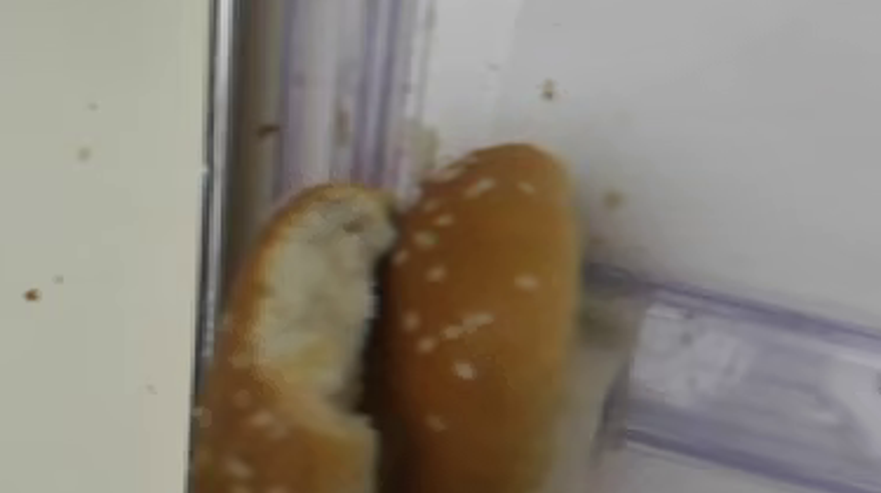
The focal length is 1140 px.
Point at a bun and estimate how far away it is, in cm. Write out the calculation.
Pixel: (475, 332)
Endpoints: (372, 404), (553, 434)
Size in pixels = sqrt((553 - 372)^2 + (434 - 404)^2) = 183 px
Actual size ≈ 2.5 cm
Distance = focal length * actual size / size in pixels = 1140 * 2.5 / 183 = 15.6 cm
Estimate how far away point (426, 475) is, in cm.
14.5
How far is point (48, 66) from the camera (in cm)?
22.0
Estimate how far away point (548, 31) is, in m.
0.201
